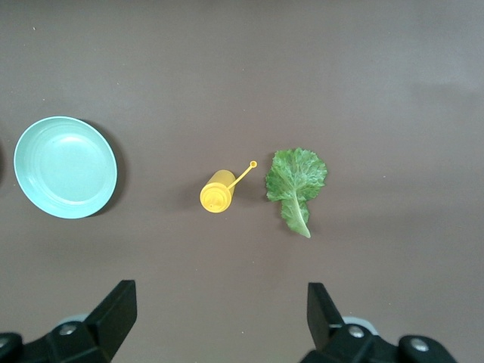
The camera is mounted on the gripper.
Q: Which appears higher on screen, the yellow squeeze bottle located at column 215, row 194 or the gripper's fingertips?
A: the yellow squeeze bottle located at column 215, row 194
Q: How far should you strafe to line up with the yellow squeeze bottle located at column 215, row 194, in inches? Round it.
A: 1 in to the left
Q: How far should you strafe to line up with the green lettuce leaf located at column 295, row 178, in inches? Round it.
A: 4 in to the right
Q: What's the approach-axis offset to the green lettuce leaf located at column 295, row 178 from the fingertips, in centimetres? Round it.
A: 40 cm
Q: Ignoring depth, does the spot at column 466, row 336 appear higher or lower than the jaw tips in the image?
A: lower
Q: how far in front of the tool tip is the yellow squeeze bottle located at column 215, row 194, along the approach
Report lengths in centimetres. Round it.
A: 27 cm
